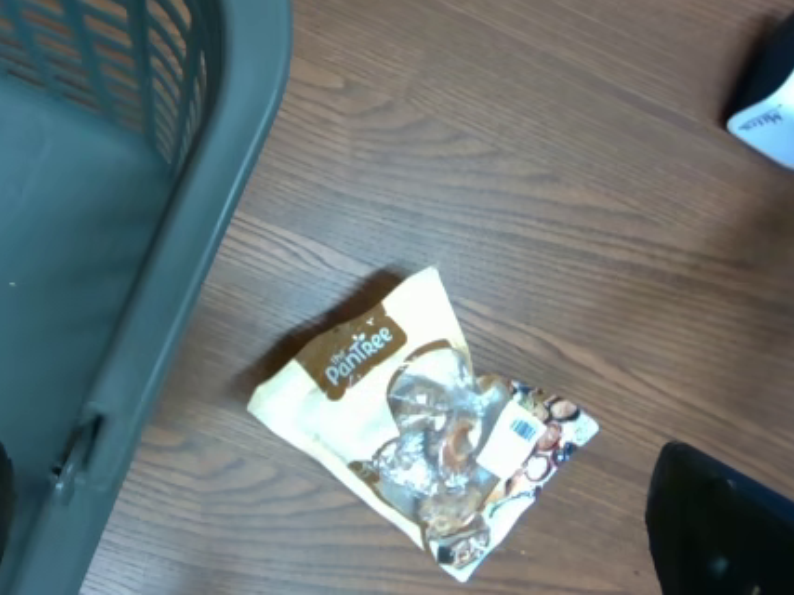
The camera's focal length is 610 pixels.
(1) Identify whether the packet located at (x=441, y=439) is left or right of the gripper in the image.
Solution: Right, I think.
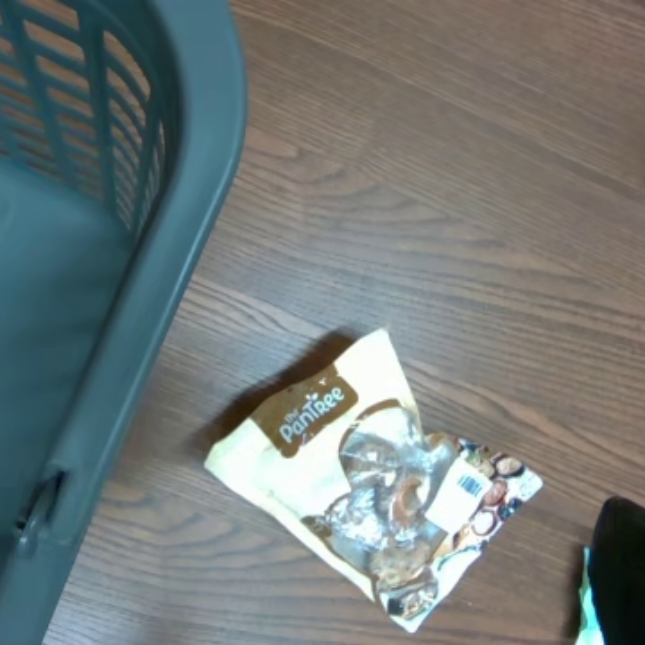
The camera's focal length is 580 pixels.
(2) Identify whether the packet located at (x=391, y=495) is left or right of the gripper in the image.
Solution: Right, I think.
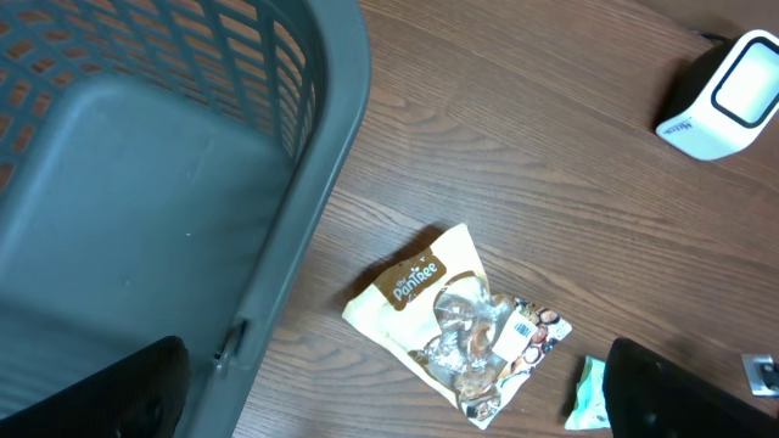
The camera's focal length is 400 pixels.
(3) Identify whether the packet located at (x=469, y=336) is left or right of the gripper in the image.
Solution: Right, I think.
